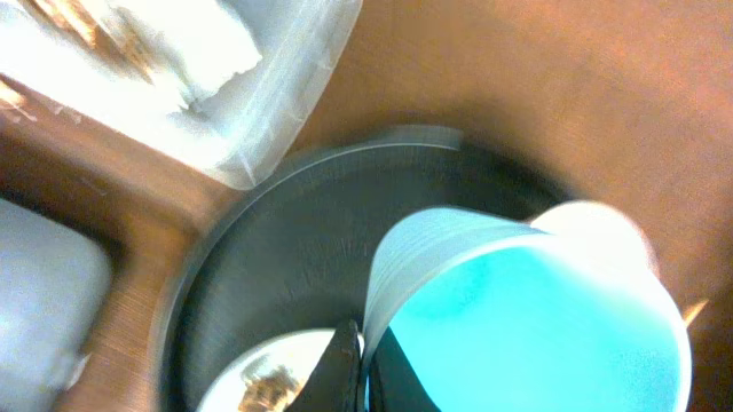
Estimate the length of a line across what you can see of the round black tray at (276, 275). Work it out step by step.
Real size ≈ 27.2 cm
Edge pixels: (163, 337), (480, 148)
Apparent size = sqrt((480 - 163)^2 + (337 - 148)^2) = 369 px
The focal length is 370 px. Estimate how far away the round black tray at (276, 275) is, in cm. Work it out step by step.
Distance = focal length * real size / apparent size = 370 * 27.2 / 369 = 27.3 cm
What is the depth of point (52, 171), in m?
0.285
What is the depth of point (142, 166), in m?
0.287
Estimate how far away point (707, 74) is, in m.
0.307
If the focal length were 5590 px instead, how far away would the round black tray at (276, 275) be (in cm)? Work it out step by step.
Distance = focal length * real size / apparent size = 5590 * 27.2 / 369 = 412.1 cm
